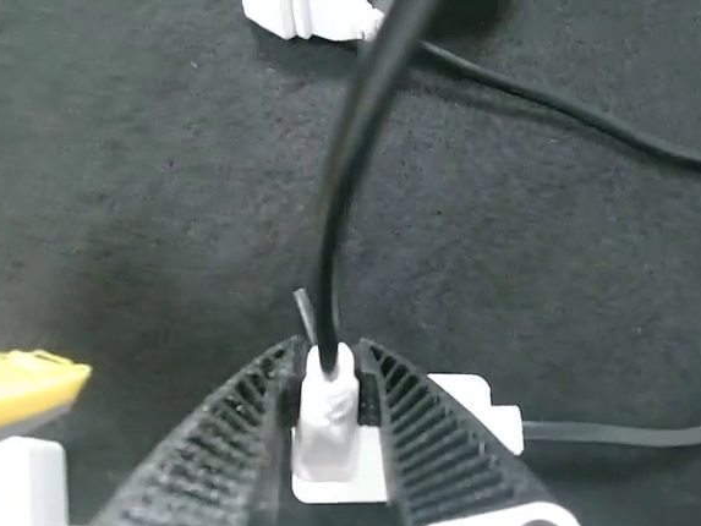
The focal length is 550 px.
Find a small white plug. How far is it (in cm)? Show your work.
Location: (326, 428)
Edges: (299, 412), (356, 413)
Apparent span = √((356 - 299)² + (413 - 412)²) = 57 px
Actual span ≈ 1.2 cm
Depth = focal length · actual span / apparent span = 550 · 1.2 / 57 = 11.6 cm
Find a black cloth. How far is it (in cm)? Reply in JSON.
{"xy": [527, 253], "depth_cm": 16.9}
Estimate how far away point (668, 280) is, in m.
0.165
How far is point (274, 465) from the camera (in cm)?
9.5
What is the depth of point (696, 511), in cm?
14.7
